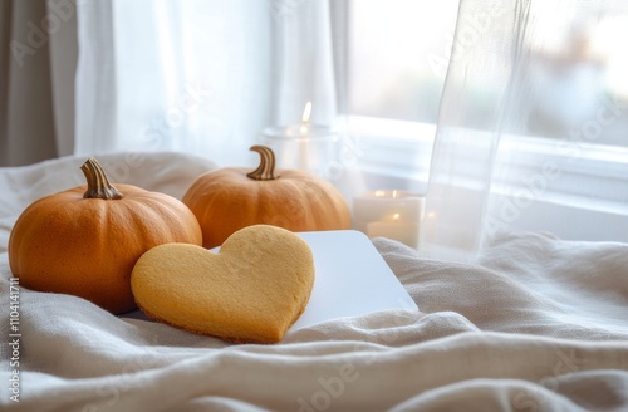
Estimate how far from the lens the lit candle near (302, 145) is.
Answer: Approximately 961 millimeters.
Guess how far the pumpkin stem near (98, 181) is from the lens.
Answer: I'd say 761 millimeters.
What's nearer the camera in this picture, pixel (457, 171) or the orange pumpkin near (94, 239)?
Answer: It's the orange pumpkin near (94, 239).
Which has the larger distance to the camera, pixel (271, 13) or the heart-shaped cookie near (229, 284)?
Answer: Probably pixel (271, 13).
Find the distance between pixel (341, 44) and the camera.
Answer: It's roughly 1067 millimeters from the lens.
